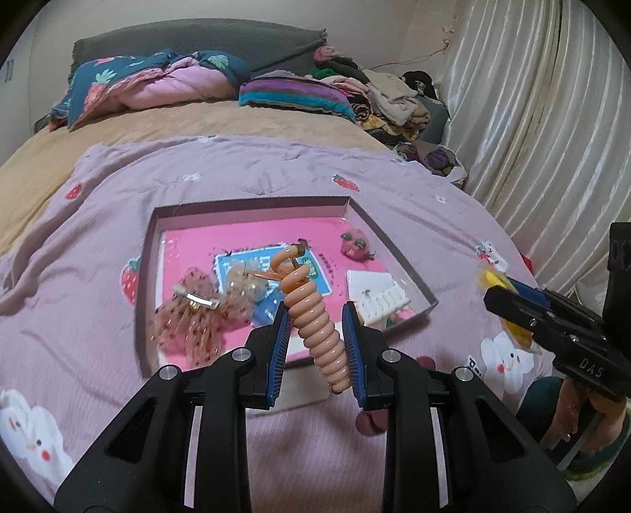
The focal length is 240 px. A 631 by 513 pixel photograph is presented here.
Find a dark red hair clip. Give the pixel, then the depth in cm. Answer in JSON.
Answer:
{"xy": [371, 422], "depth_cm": 17.6}

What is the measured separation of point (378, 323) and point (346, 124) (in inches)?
42.32

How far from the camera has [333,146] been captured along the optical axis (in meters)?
0.709

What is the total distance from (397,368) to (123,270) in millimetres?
297

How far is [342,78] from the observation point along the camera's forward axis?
137.9 centimetres

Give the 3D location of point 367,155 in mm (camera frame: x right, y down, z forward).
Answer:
(162, -297, 701)

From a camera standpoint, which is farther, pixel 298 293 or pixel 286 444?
pixel 286 444

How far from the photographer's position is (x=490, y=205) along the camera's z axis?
4.283ft

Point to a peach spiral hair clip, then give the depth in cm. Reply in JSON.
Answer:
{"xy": [312, 316], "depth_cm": 10.6}

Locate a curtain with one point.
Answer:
(552,118)

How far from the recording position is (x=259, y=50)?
1.371 metres

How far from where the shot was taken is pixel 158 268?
24.4 cm

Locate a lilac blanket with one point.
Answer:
(99, 190)

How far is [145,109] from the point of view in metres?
0.792

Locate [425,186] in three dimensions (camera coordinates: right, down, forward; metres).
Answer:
(0.313, -0.186, 0.624)

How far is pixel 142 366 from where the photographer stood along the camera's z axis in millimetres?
135

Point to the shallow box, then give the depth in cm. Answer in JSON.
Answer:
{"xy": [150, 245], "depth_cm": 23.6}

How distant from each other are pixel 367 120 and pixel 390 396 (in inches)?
71.04

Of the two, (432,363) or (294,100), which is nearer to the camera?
(432,363)

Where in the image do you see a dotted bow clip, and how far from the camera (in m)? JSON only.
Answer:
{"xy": [189, 312], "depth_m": 0.187}

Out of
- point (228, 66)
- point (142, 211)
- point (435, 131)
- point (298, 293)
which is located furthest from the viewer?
point (435, 131)

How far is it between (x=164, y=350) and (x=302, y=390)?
0.430ft

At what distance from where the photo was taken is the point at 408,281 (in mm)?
296
